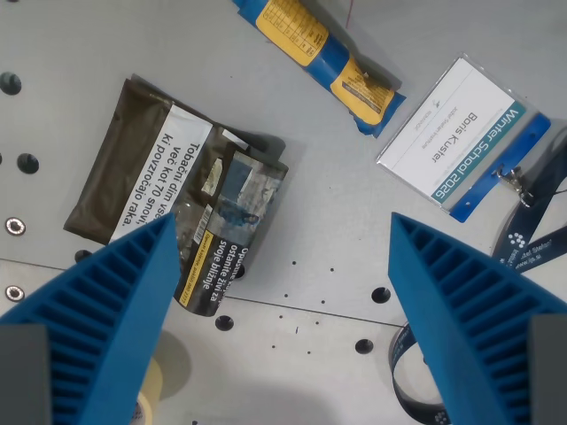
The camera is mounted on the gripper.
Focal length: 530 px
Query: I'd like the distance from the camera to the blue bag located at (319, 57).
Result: About 387mm
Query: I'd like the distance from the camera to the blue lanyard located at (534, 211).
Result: About 461mm
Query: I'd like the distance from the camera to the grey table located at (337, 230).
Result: About 481mm
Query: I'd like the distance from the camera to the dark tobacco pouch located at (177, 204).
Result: About 469mm
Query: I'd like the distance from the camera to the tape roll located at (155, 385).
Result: About 519mm
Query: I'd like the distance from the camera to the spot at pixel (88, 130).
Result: About 442mm
